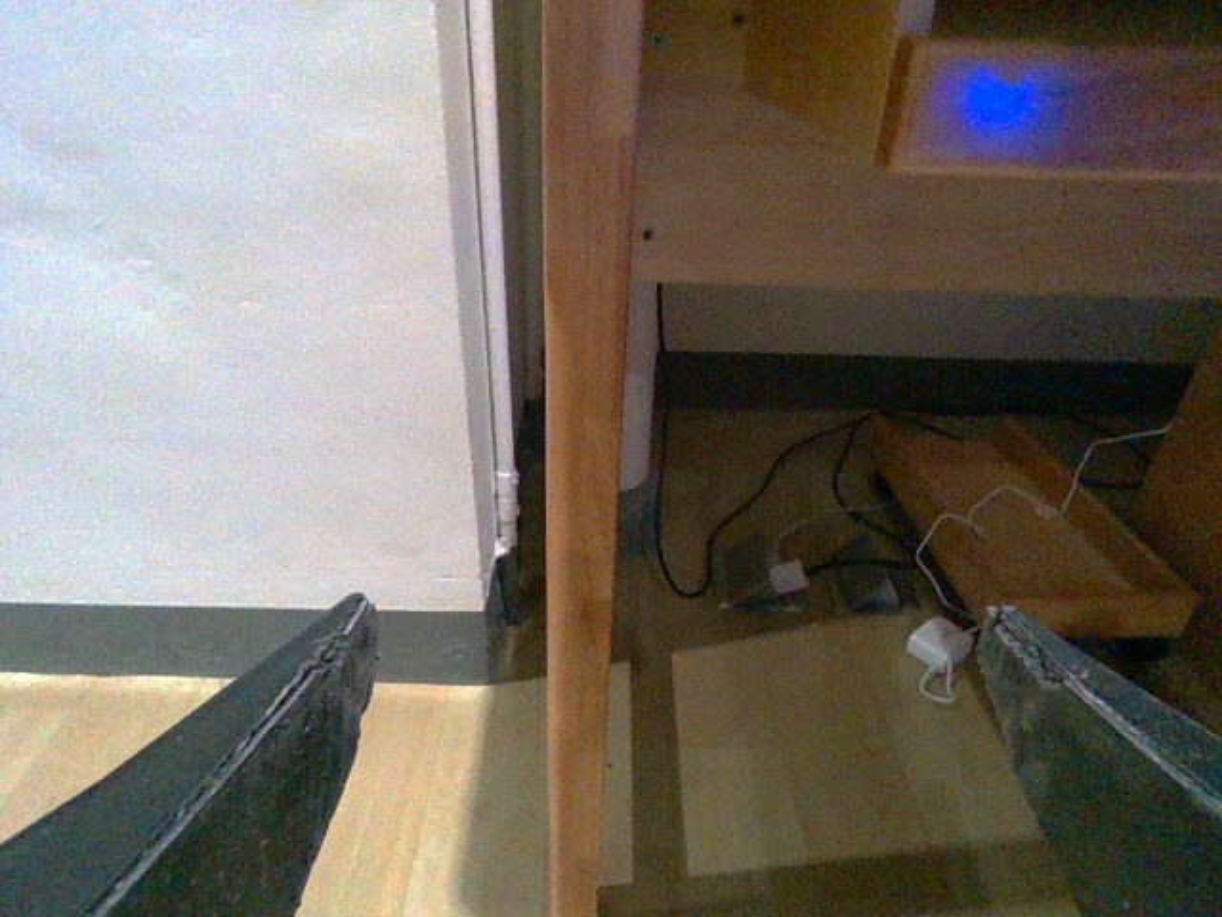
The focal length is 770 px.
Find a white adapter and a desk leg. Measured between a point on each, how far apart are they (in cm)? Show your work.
White adapter: at (940, 644), depth ≈ 94.6 cm
Desk leg: at (592, 37), depth ≈ 26.7 cm
Offset across the image ≈ 55.9 cm
Depth offset = 94.6 - 26.7 = 67.9 cm
Total distance = √(offset across the image² + depth offset²) = √(55.9² + 67.9²) = 88.0 cm
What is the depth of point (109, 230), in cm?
62.8
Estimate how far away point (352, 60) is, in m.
0.58
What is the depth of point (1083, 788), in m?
0.08
